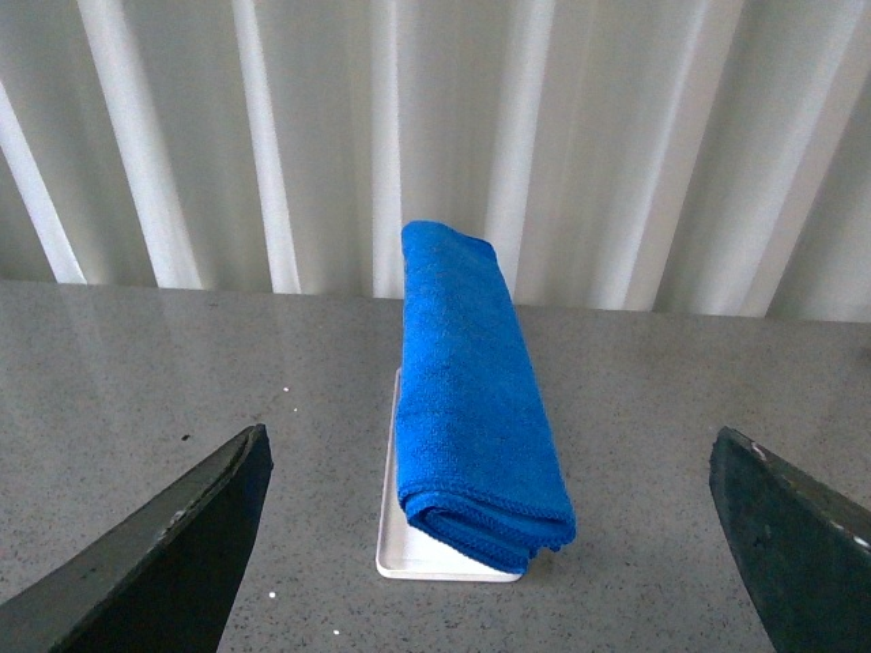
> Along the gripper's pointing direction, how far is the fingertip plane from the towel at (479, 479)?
Approx. 14.1 cm.
